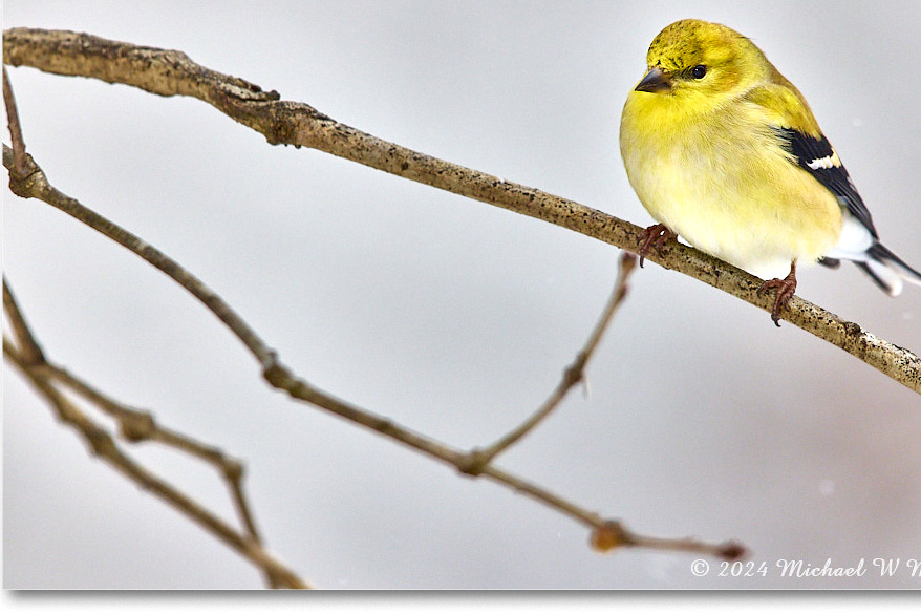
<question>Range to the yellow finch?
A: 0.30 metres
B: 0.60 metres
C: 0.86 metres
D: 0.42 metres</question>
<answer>D</answer>
